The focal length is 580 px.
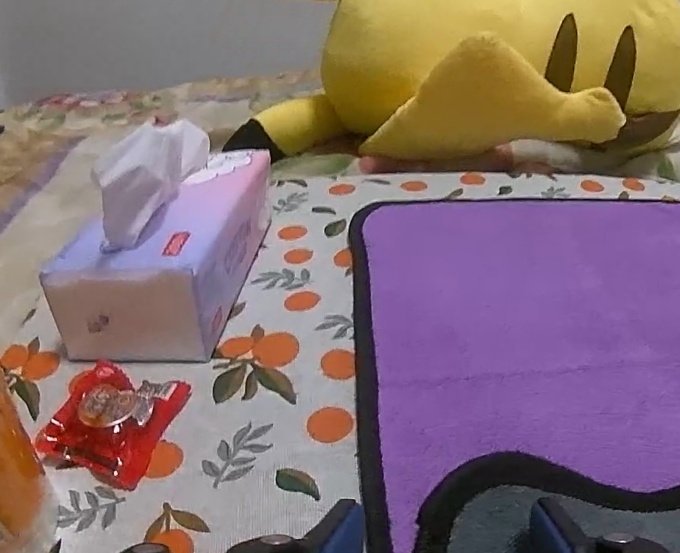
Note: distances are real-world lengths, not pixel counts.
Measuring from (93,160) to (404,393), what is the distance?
51.5 cm

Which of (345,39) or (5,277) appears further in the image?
(345,39)

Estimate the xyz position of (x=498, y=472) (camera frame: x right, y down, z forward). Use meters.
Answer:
(0.046, 0.057, 0.158)

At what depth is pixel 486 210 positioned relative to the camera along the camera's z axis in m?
0.405

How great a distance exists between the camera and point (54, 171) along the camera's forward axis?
584 mm

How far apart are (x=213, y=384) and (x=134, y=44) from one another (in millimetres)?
1542

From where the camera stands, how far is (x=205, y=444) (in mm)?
241

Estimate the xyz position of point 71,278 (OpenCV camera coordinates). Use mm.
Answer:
(-136, -4, 271)

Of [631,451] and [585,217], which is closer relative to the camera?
[631,451]

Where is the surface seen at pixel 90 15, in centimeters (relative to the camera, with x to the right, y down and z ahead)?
(-74.9, -77.5, 145.9)

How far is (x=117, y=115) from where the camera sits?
740mm

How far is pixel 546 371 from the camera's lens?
0.847 ft

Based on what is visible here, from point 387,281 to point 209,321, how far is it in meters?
0.105

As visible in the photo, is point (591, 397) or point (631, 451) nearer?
point (631, 451)

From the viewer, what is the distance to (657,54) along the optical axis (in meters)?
0.477

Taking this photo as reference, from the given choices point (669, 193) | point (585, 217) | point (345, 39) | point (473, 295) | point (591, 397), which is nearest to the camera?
point (591, 397)

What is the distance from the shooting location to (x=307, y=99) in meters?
0.598

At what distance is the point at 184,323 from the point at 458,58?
294mm

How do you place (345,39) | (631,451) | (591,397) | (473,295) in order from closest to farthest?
(631,451), (591,397), (473,295), (345,39)

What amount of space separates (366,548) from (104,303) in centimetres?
17.5

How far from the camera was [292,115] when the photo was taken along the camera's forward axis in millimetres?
583

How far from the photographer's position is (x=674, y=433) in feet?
0.712

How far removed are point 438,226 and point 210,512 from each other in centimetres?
24.5
